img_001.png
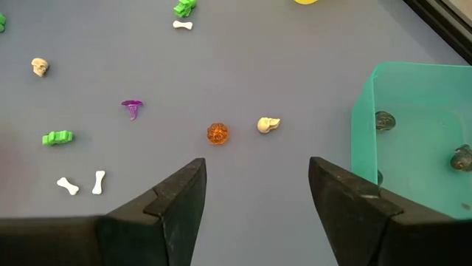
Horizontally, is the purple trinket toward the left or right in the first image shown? left
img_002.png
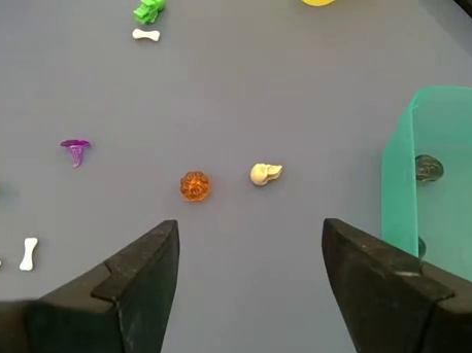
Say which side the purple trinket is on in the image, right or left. left
